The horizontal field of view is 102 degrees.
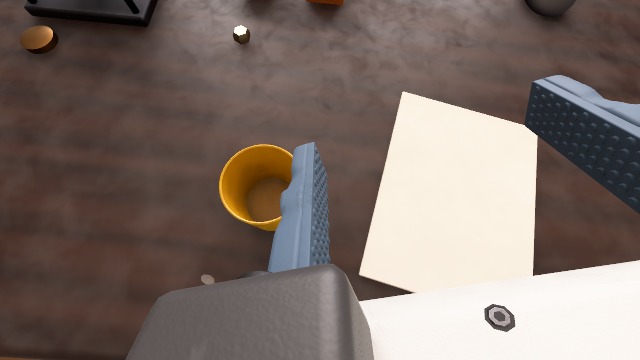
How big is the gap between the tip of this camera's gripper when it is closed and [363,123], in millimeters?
211

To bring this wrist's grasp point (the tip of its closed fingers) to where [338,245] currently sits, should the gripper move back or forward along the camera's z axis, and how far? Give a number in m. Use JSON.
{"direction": "forward", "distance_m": 0.146}

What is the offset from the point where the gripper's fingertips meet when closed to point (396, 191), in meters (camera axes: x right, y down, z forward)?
(0.087, 0.025, 0.165)

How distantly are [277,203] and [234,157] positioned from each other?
0.081m

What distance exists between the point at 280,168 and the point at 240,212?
5.9 cm

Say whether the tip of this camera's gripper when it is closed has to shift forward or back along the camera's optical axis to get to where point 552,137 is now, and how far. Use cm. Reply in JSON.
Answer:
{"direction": "back", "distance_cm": 2.9}

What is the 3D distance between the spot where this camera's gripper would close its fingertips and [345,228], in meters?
0.168

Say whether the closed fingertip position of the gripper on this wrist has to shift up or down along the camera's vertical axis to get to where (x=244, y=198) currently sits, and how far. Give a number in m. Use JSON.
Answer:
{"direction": "down", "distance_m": 0.031}

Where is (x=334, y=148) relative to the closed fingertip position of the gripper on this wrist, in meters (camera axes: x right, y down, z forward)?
(0.016, -0.027, 0.182)

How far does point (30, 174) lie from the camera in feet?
0.958

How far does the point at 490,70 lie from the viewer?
1.206ft

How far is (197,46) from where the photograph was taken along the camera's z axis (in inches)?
14.09

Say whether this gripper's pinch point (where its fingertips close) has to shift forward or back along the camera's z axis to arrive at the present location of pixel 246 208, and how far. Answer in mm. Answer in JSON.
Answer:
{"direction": "forward", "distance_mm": 143}

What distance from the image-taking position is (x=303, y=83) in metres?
0.347

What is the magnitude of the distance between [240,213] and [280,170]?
60mm

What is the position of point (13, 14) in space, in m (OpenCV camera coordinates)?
(-0.424, -0.229, 0.361)

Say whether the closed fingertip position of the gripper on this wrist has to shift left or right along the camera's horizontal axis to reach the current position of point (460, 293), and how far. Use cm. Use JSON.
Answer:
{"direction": "right", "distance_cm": 2.5}

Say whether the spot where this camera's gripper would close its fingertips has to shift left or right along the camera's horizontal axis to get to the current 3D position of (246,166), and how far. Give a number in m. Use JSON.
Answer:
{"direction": "left", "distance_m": 0.071}

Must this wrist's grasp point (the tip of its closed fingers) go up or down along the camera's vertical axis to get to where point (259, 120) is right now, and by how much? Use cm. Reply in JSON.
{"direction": "up", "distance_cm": 6.3}

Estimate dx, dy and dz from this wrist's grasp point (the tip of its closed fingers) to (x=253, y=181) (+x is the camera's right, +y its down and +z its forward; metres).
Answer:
(-0.073, 0.013, 0.144)
